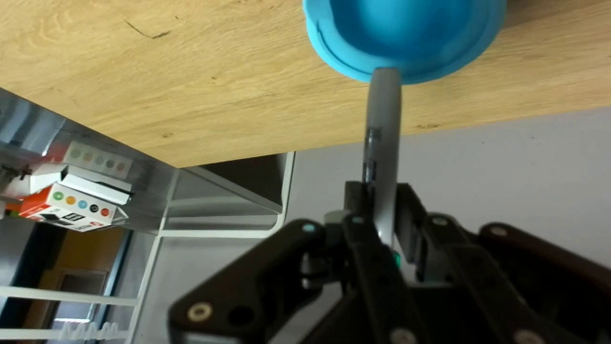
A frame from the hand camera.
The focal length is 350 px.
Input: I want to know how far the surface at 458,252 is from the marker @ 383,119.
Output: about 0.071 metres
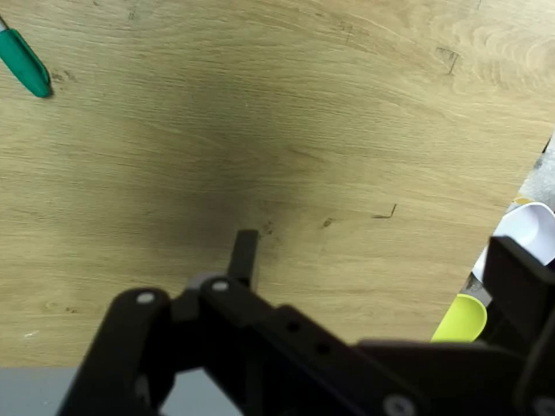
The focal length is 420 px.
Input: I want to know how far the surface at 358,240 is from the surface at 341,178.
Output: about 0.094 metres
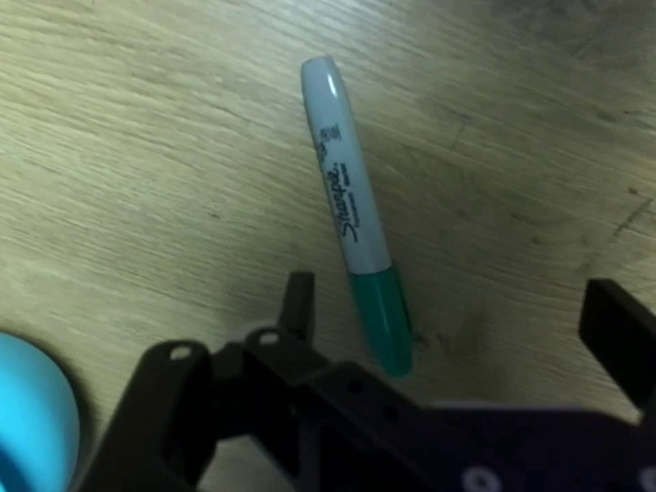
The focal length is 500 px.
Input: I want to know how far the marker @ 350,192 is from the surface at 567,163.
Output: about 0.094 metres
